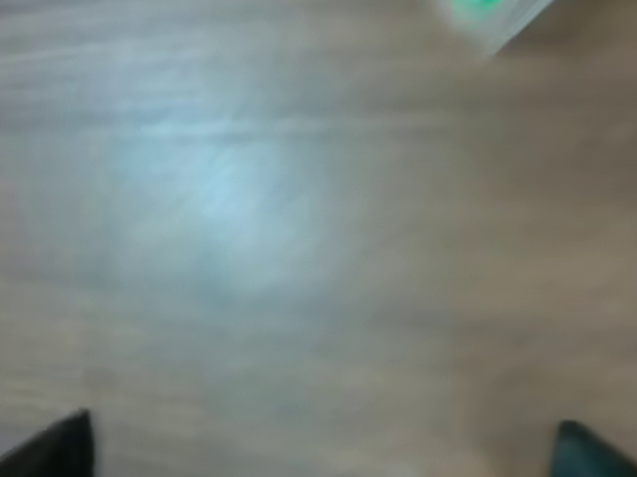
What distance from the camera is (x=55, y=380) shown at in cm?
21.1

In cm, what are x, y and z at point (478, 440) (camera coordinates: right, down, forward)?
(4.1, 5.2, 16.5)

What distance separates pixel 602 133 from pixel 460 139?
3.5 cm

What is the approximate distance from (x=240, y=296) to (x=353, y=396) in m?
0.04

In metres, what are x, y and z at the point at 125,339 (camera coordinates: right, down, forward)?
(-0.061, 0.032, 0.202)

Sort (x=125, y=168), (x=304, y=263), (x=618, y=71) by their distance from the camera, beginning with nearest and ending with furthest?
1. (x=618, y=71)
2. (x=304, y=263)
3. (x=125, y=168)

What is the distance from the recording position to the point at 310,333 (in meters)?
0.18

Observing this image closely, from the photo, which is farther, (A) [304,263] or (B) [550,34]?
(A) [304,263]

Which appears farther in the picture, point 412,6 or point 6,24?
point 6,24

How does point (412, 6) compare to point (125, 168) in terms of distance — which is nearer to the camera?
point (412, 6)

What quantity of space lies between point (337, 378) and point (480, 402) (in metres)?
0.04

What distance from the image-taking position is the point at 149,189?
201 millimetres

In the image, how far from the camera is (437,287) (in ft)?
0.55

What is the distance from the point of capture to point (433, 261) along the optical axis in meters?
0.17

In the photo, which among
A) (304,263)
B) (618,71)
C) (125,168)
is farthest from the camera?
(125,168)

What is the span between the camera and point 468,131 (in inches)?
6.58

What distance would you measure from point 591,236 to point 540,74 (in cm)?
4.3

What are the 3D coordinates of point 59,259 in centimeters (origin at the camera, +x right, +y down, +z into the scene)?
(-8.7, 0.7, 21.2)

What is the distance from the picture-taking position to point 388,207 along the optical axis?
174 mm

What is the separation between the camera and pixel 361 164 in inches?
6.97

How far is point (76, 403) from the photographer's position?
0.21 meters

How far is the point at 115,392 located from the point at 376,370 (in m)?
0.09
